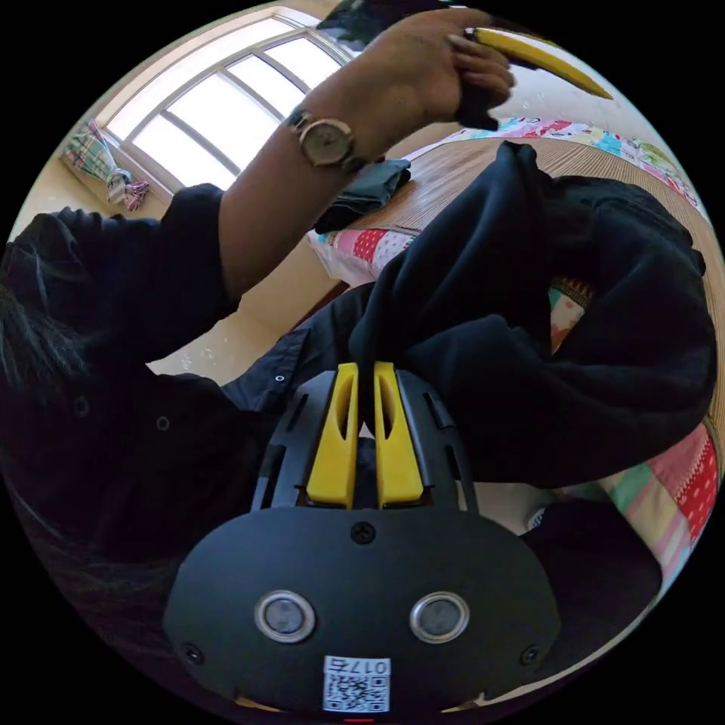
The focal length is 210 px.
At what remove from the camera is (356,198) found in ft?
1.387
